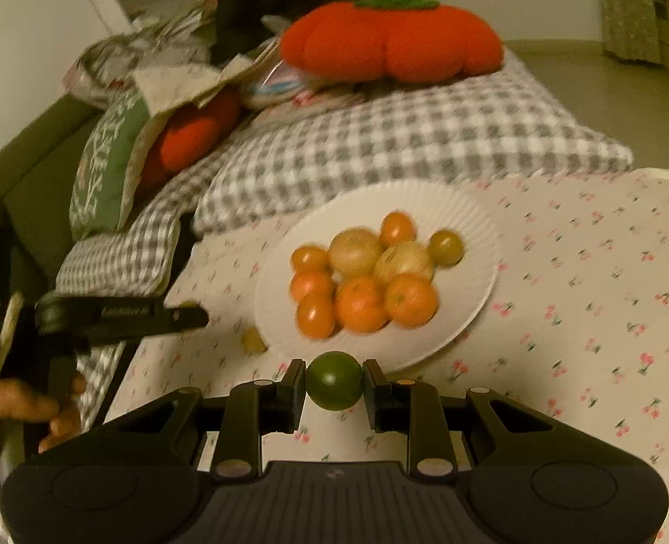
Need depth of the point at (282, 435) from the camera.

0.241 m

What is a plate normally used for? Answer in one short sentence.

It is used for holding or serving food.

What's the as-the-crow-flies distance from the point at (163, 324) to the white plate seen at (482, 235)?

0.235 m

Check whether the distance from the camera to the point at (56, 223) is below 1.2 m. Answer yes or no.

yes

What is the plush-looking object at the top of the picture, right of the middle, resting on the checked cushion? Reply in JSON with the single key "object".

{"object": "orange pumpkin-shaped cushion"}

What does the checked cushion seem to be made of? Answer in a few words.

Woven fabric

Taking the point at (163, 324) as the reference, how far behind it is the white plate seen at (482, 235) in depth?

0.052 m

